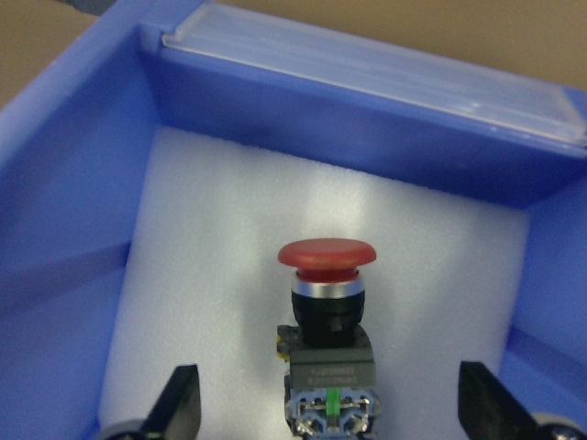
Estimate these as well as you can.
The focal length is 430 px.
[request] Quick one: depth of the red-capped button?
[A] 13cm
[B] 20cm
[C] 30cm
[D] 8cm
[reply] [B]
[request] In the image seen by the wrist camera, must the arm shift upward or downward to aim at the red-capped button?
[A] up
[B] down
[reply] [A]
